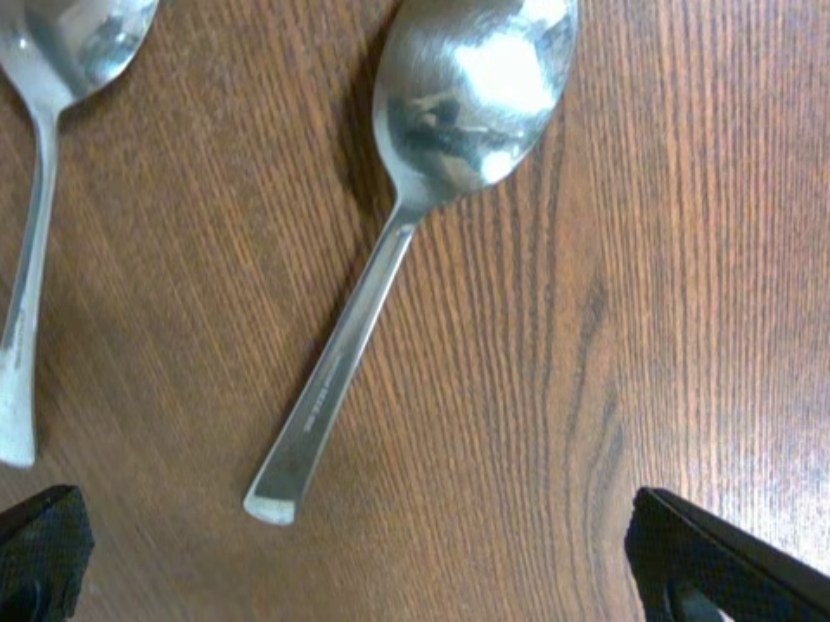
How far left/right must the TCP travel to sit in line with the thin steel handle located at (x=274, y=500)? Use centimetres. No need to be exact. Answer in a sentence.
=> Compared with the fingertips, the thin steel handle located at (x=274, y=500) sits off to the side by 3 cm left.
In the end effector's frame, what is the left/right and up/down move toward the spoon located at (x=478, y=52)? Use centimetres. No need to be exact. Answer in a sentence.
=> In the gripper's own frame, pointing the fingers straight at the spoon located at (x=478, y=52) calls for a shift of 3 cm right and 7 cm up.
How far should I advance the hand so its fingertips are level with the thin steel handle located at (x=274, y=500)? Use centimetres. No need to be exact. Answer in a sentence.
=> Looking down the gripper's axis, the fingertips are behind the thin steel handle located at (x=274, y=500) by 8 cm.
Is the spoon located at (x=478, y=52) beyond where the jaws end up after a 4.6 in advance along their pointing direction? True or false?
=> false
